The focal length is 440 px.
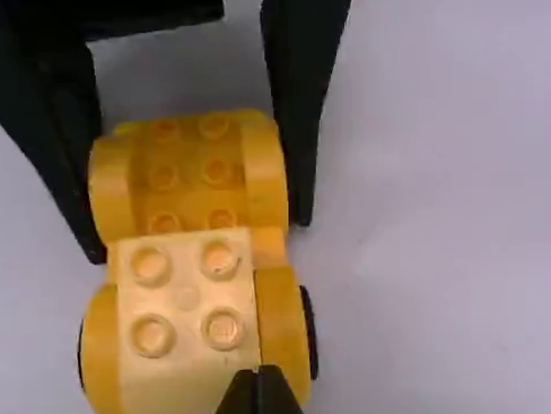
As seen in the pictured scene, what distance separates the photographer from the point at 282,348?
0.336 ft

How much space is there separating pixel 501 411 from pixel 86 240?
0.436 ft

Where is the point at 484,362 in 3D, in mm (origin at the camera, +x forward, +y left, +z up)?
(135, -64, -47)

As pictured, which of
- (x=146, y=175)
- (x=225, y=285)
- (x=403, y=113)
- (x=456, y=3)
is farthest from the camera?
(x=456, y=3)

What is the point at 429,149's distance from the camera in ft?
0.54

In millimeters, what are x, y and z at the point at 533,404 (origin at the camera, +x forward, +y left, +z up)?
(130, -76, -58)

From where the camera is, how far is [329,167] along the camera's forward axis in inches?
6.33

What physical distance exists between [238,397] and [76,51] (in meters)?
0.12

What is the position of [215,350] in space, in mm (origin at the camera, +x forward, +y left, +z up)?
(99, 14, -33)

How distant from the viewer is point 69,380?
13.0cm

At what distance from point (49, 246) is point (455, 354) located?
0.450ft

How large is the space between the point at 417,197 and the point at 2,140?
15.4 cm

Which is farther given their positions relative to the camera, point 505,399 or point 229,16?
point 229,16

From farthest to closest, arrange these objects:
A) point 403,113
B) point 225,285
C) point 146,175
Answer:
1. point 403,113
2. point 146,175
3. point 225,285

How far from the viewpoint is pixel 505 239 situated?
0.496ft

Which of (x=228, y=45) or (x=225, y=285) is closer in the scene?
(x=225, y=285)

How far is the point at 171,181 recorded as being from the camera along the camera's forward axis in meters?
0.13

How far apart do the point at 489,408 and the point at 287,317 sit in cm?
7.4

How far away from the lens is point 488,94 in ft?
0.57

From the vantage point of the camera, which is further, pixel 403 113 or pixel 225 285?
pixel 403 113

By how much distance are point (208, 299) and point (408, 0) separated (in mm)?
159

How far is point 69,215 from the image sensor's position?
0.406 ft

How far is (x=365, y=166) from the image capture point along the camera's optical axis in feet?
0.53
